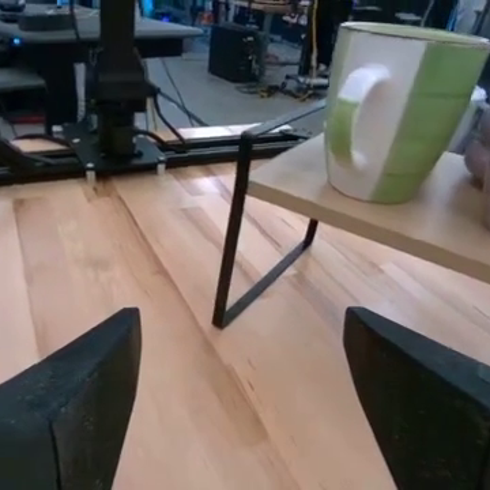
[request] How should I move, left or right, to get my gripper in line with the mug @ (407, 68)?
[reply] right
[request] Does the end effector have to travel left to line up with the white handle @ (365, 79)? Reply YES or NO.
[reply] NO
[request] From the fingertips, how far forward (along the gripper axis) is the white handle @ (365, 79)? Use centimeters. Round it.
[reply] 17
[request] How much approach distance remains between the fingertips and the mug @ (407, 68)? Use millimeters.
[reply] 169
